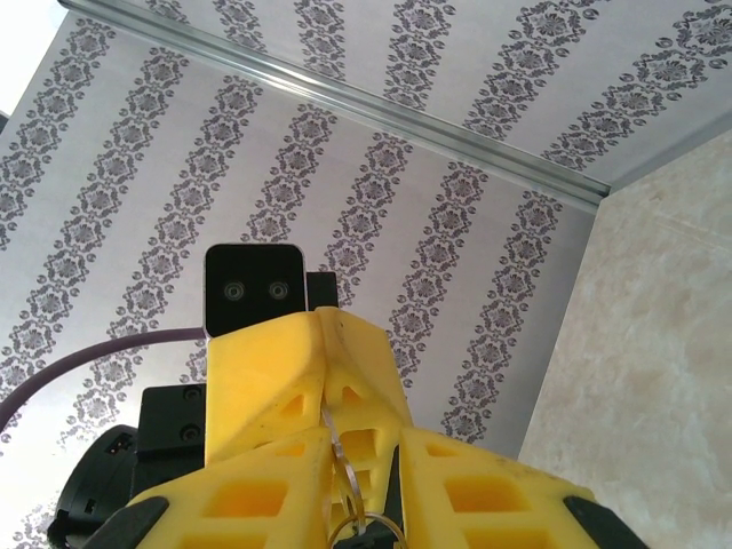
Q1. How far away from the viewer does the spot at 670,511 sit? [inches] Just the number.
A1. 13.6

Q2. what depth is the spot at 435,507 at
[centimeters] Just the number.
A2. 6.2

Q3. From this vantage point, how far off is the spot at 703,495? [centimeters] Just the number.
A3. 32.3

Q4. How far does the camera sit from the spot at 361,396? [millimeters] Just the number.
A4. 101

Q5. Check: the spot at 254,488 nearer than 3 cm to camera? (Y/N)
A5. N

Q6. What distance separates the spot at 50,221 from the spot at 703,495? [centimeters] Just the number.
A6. 88.7

